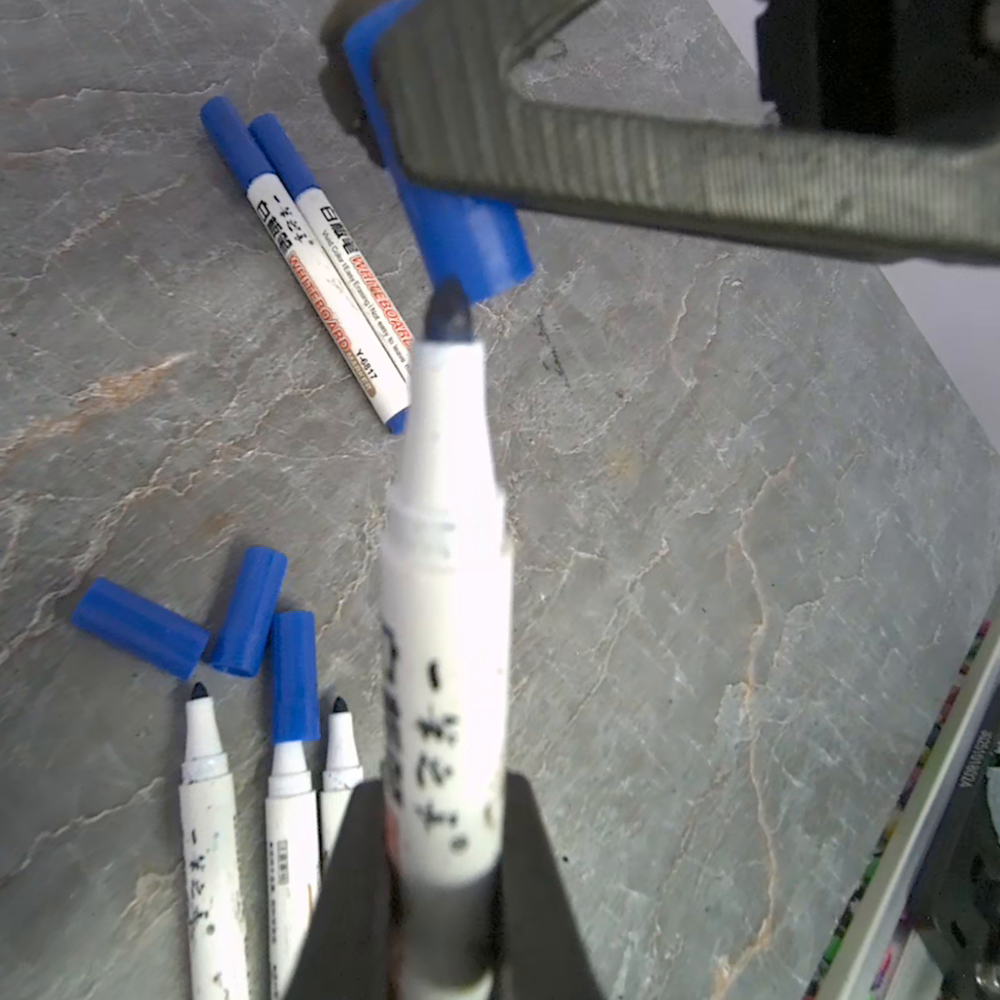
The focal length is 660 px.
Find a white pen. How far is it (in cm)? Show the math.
Position in the image: (442, 536)
Endpoints: (387, 659), (508, 659)
Size in pixels = 508 - 387 = 121 px
Actual size ≈ 1.2 cm
Distance = focal length · actual size / size in pixels = 660 · 1.2 / 121 = 6.5 cm
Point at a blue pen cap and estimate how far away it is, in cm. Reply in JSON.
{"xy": [293, 625], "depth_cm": 19.3}
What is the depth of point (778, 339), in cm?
39.0
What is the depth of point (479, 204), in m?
0.079
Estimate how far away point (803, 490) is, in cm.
35.0
